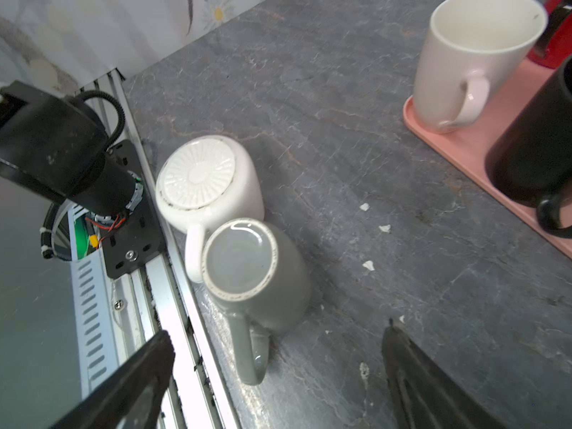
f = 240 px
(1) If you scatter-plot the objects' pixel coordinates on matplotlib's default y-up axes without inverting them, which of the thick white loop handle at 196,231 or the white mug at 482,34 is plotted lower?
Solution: the white mug
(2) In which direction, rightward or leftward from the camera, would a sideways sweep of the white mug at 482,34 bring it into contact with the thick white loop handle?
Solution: leftward
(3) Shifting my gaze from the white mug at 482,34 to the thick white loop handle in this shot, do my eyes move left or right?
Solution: left
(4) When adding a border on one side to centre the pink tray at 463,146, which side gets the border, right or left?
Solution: right
